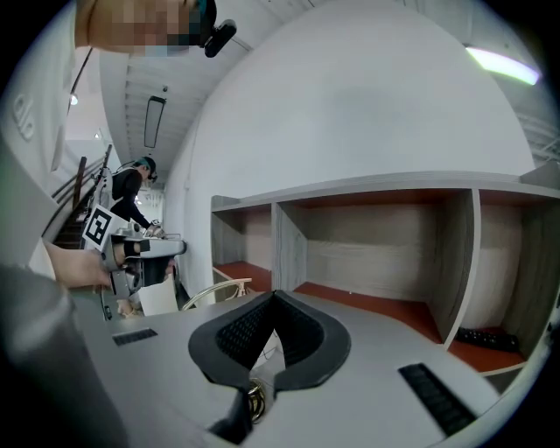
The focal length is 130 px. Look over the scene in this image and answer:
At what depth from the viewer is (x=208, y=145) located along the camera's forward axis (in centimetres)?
86.2

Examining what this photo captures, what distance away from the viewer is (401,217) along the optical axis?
211 mm

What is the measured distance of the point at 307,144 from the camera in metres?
0.341

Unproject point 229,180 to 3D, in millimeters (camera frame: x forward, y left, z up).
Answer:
(612, 247, 210)

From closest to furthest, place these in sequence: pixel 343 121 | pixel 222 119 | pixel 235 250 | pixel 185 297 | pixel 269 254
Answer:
1. pixel 343 121
2. pixel 269 254
3. pixel 235 250
4. pixel 222 119
5. pixel 185 297

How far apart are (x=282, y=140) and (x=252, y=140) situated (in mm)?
179

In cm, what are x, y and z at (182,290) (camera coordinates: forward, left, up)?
(146.8, 134.4, -92.3)

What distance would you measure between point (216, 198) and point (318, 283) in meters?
0.449

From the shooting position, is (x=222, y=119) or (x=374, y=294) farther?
(x=222, y=119)

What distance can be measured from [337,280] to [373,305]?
0.337 feet

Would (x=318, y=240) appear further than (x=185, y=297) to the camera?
No

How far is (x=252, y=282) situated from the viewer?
0.347 meters

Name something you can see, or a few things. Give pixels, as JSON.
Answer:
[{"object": "gold ring", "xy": [255, 400]}]

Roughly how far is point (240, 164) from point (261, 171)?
0.529ft

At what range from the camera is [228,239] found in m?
0.506

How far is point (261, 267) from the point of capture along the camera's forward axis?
1.543 feet

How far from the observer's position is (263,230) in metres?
0.459

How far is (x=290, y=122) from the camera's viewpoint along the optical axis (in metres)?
0.376
